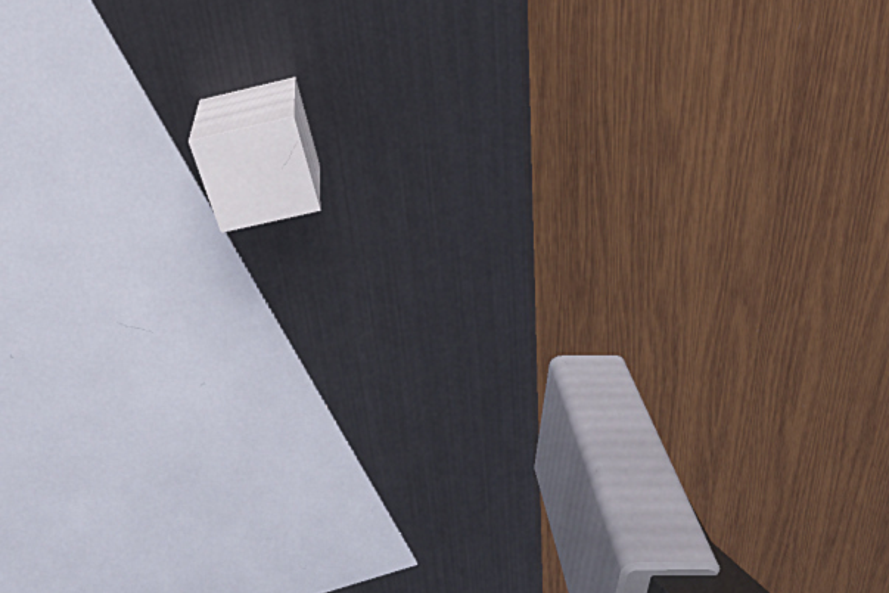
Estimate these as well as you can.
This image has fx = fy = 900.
depth of the block
Answer in centimeters. Just the number. Answer: 17.2
In the wrist camera, up or down from the end effector centerline, how far is the block? Answer in centimeters. Just the number. Use signs: + is up. Answer: +0.9
Depth of the surface at x=123, y=589 from the viewer? Answer in centimeters. Just the number. Answer: 26.6
